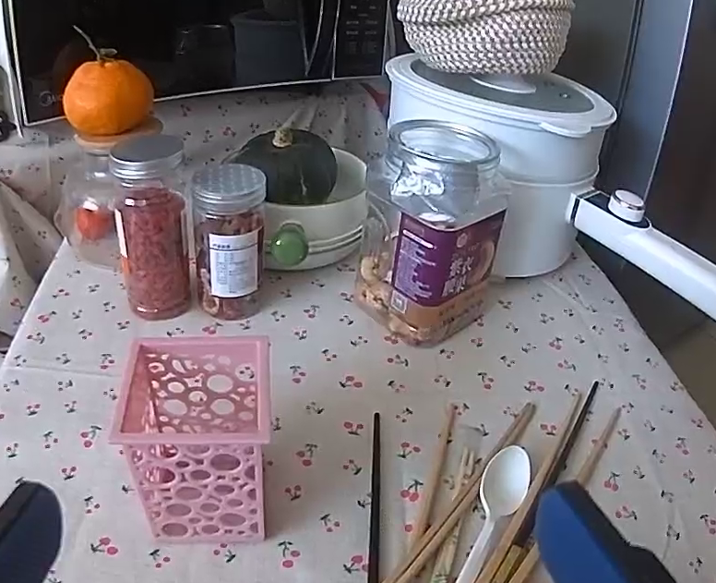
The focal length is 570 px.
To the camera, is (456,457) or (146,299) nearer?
(456,457)

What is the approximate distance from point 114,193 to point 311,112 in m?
0.393

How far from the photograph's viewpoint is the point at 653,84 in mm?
561

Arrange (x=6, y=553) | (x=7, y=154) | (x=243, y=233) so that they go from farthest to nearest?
(x=7, y=154) → (x=243, y=233) → (x=6, y=553)

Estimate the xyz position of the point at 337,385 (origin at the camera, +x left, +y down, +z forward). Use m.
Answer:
(0.015, 0.070, 0.421)

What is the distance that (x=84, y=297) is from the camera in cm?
47.0

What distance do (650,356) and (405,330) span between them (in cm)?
24.3

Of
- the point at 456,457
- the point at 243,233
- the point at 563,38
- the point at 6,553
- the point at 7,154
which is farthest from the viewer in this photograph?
the point at 7,154

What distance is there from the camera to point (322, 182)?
1.711ft

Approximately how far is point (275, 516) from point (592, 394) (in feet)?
0.904

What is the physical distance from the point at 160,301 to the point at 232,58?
312 mm

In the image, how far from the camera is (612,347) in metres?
0.490

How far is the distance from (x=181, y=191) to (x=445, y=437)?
265 millimetres

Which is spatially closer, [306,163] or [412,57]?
[306,163]

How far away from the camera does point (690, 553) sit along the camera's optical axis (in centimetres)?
31.0

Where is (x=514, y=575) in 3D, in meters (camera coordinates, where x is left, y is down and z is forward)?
(-0.093, 0.158, 0.286)

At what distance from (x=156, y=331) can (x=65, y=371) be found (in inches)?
3.34

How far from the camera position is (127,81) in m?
0.445

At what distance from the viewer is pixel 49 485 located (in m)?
0.312

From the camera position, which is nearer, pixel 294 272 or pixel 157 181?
pixel 157 181

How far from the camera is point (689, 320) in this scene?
0.995m

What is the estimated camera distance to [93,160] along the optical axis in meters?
0.470

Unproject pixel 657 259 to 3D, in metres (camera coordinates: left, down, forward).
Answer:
(-0.262, -0.031, 0.447)
